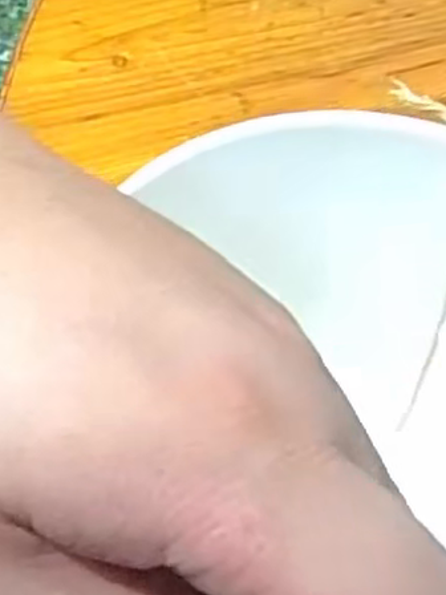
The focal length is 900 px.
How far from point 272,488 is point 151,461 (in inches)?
0.69

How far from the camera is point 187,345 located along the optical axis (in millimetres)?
142

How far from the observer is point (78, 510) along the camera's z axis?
13.3 cm

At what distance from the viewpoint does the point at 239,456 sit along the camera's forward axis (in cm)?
13.4

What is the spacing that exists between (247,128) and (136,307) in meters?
0.11

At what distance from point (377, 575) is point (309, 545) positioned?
0.43 inches

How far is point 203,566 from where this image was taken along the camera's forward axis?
135 mm

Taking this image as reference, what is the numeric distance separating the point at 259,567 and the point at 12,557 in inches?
1.51

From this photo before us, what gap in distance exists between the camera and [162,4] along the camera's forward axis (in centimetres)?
43.7

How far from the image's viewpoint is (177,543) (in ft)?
0.44

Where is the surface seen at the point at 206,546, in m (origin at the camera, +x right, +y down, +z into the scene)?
(-0.003, 0.035, 0.133)

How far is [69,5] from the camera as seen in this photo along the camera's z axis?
16.82 inches

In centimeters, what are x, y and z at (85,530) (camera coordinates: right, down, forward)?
(-2.0, 3.4, 13.4)

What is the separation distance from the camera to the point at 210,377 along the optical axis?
140 mm

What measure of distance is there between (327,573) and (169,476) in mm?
26

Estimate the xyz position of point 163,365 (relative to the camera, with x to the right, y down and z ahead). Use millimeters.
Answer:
(-9, 10, 139)

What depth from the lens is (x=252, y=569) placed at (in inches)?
5.28
